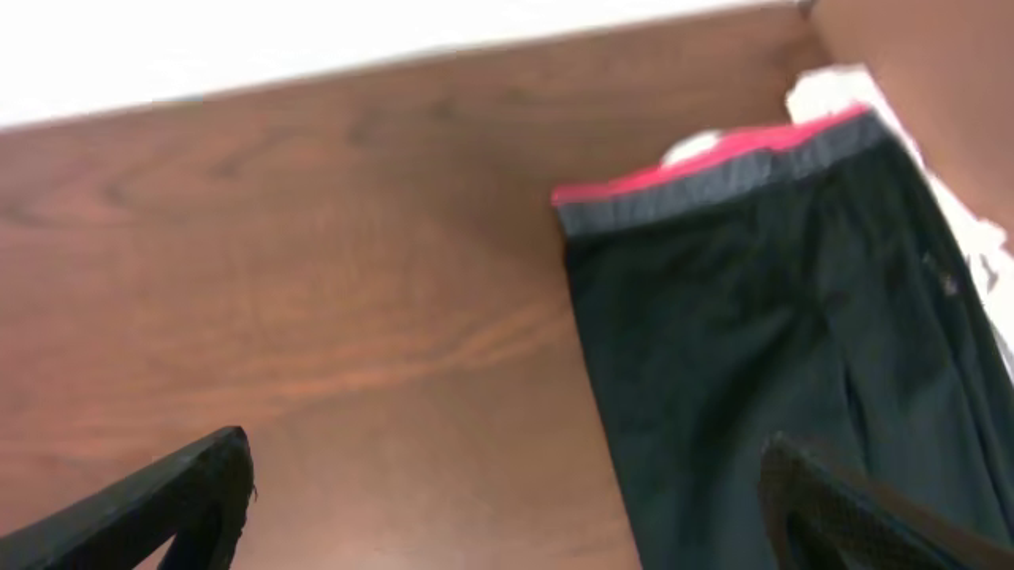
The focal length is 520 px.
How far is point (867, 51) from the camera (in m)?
0.559
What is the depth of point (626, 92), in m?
0.565
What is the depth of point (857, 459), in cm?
41.6
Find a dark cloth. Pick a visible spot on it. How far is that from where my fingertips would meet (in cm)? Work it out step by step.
Where the fingertips would meet: at (501, 471), depth ~ 9.5 cm
Dark cloth: at (780, 309), depth ~ 45.9 cm
Ahead = object depth - fingertip depth = 45.9 - 9.5 = 36.4 cm
Right of the fingertips ~ 25.0 cm
Down from the fingertips ~ -1.1 cm
Total distance = sqrt(ahead**2 + right**2 + down**2) = sqrt(36.4**2 + 25.0**2 + (-1.1)**2) = 44.2 cm
